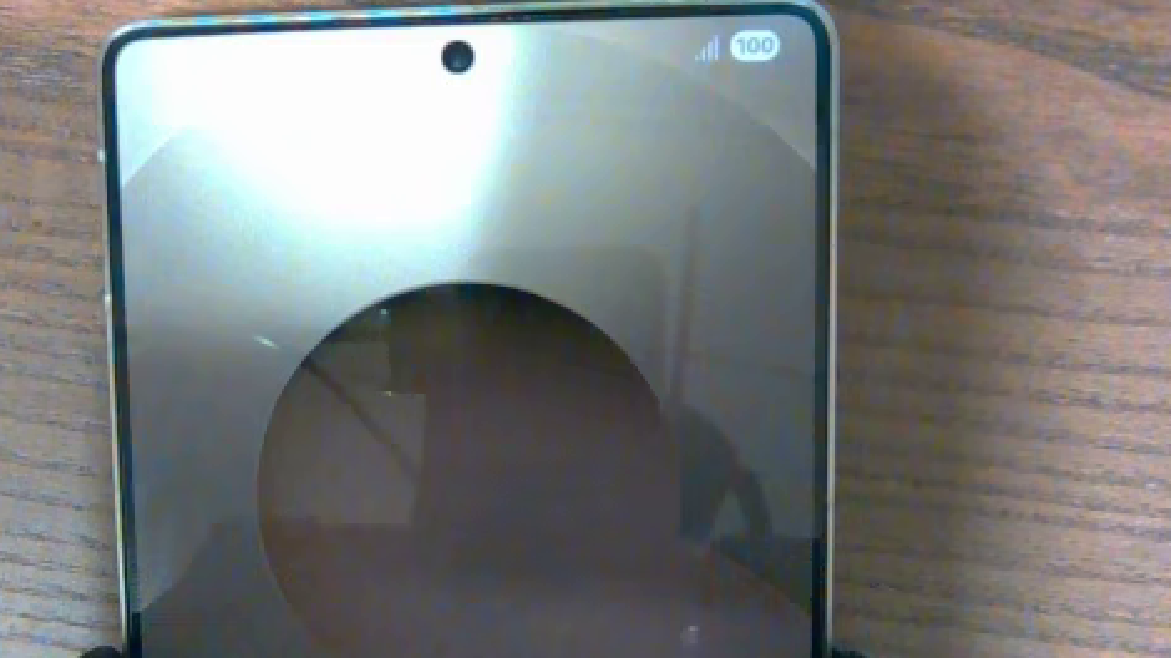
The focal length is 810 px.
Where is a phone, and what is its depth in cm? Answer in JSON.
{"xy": [474, 213], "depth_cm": 8.5}
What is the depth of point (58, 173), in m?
0.092
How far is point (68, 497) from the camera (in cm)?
9.5
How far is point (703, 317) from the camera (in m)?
0.085
